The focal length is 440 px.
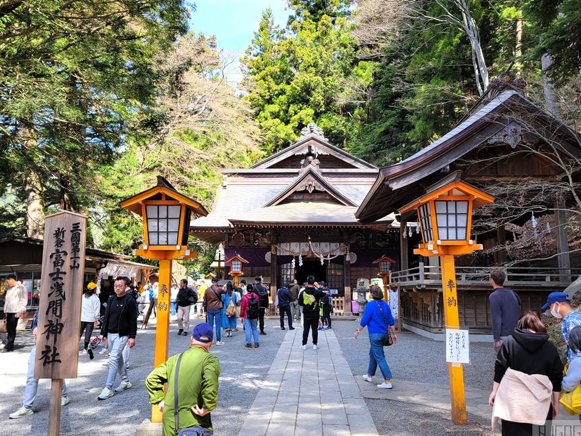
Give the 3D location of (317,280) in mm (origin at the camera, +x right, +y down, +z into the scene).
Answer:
(1320, 3033, 21705)

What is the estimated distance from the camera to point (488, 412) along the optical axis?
18.3ft

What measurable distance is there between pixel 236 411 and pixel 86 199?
11358mm

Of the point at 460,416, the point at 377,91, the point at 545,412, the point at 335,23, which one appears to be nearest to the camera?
the point at 545,412

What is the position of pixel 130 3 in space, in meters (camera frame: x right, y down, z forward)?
(-3.13, -4.19, 8.60)

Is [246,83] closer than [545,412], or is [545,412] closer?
[545,412]

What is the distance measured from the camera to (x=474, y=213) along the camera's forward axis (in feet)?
36.4

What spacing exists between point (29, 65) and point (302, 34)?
29.0 metres

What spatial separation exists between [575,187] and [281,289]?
26.9 feet

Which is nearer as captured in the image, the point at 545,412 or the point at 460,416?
the point at 545,412

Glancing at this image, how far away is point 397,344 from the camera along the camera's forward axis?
1119cm

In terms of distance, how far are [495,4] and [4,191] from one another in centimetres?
2023

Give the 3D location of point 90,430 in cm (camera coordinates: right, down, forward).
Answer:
(-228, 242, 506)

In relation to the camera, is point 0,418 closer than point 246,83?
Yes

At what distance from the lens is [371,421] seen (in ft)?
17.0

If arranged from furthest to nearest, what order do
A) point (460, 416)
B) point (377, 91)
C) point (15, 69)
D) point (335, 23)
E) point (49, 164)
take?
point (335, 23)
point (377, 91)
point (49, 164)
point (15, 69)
point (460, 416)

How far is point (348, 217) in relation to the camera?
1921cm

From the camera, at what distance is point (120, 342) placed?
249 inches

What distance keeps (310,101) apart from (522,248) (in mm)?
23446

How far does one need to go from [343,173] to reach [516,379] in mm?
21761

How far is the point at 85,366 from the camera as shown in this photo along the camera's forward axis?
8857 mm

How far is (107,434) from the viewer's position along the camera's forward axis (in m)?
4.90

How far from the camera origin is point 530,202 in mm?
10644
